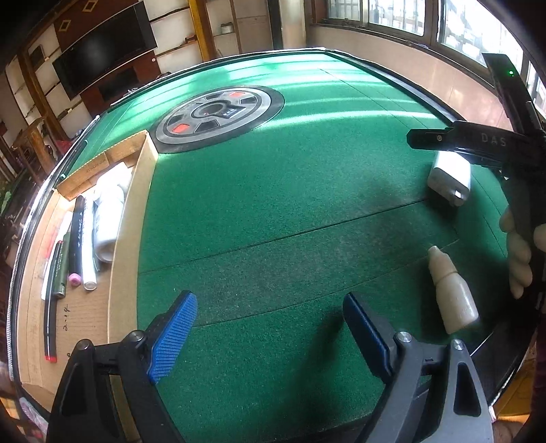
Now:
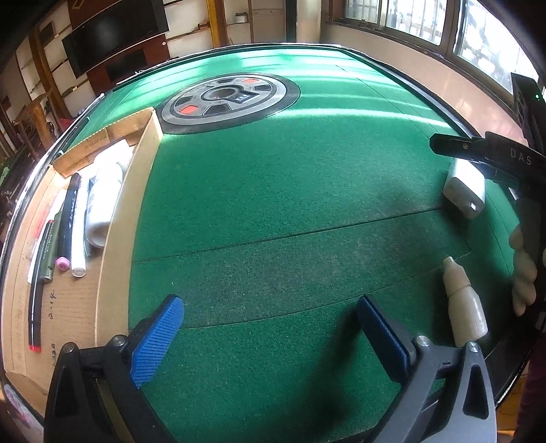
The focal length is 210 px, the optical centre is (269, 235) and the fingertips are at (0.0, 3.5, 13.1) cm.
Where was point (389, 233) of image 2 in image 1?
[371, 229]
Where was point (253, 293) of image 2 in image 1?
[245, 293]
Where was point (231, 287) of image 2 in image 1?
[225, 289]
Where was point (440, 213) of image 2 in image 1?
[425, 204]
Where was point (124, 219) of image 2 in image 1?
[128, 236]
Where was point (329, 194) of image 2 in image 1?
[312, 198]
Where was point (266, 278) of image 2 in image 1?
[255, 279]
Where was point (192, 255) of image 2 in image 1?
[190, 263]
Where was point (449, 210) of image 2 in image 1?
[435, 200]
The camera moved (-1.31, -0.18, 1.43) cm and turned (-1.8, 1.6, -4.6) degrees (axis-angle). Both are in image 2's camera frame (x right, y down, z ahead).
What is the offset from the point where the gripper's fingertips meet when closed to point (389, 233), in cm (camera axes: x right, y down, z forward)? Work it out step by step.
In image 1: (371, 229)
Lens distortion: too large to triangulate
Estimated depth: about 13.4 cm
Right of the camera: about 8.6 cm
Down from the camera: about -0.1 cm
From the fingertips = (right, down, depth) - fingertips = (8.6, -0.1, 13.4) - (0.0, 3.5, 13.1) = (8.6, -3.6, 0.3) cm
If I closed now, would that point be between the fingertips? no
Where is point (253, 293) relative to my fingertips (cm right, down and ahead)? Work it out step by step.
In image 1: (245, 293)
Lens distortion: small
With the camera's turn undone = (245, 293) rotated by (1.8, -1.6, 4.6) degrees = (235, 284)
Shift in x = 235 - 253 = -18 px
Pixels from centre = 235 - 269 = -34 px
Depth = (focal length * move right - pixels from centre * move ahead) / shift = (210 * (-1.31) - (-34) * 1.43) / (-18) = (-275.1 - (-48.62)) / (-18) = -226.48 / (-18) = 12.6 cm
Right of the camera = (x - centre x) * depth / focal length = (253 - 269) * 12.6 / 210 = -1.0 cm
Down from the camera = (y - centre y) * depth / focal length = (293 - 235) * 12.6 / 210 = 3.5 cm
From the fingertips = (right, down, depth) - fingertips = (-1.0, 3.5, 12.6) - (0.0, 3.5, 13.1) = (-1.0, 0.0, -0.5) cm
If I closed now, would that point be between the fingertips? yes
